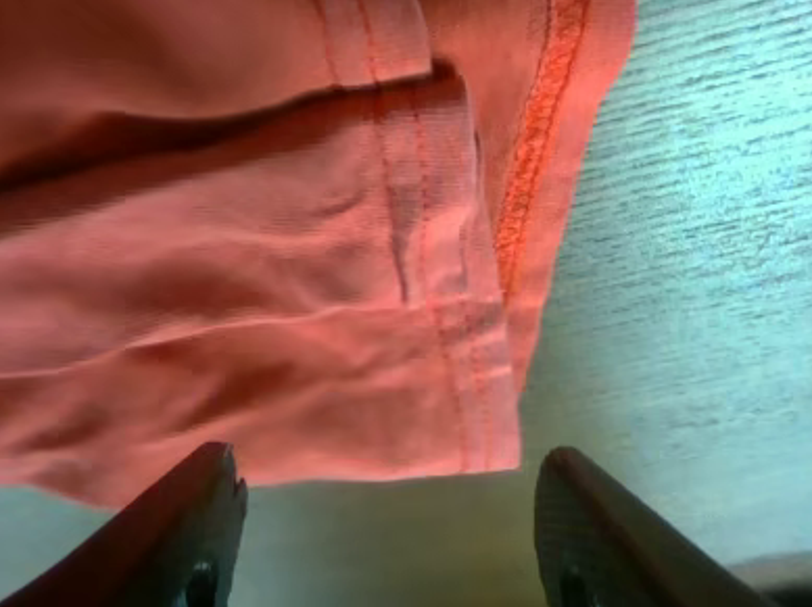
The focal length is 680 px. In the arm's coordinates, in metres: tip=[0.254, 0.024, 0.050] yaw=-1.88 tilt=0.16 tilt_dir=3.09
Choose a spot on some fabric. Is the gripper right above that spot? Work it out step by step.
Fabric: at (163, 105)
Spot straight below the gripper: (377, 258)
Gap right in the picture ≈ -0.038 m
Gap up in the picture ≈ 0.034 m
Picture right, in the arm's axes = (cos(yaw), sin(yaw)) = (cos(-1.88), sin(-1.88)) = (-0.304, -0.953)
Picture up, in the arm's axes = (-sin(yaw), cos(yaw)) = (0.953, -0.304)
Move = gap right × picture right + gap up × picture up = -0.038 × (-0.304, -0.953) + 0.034 × (0.953, -0.304) = (0.044, 0.026) m
New position = tip + move = (0.254, 0.024) + (0.044, 0.026) = (0.298, 0.050) m
Distance to move = √(0.044² + 0.026²) = 0.051 m
Lined up (within 0.02 m)? 0.051 ≥ 0.02, so no
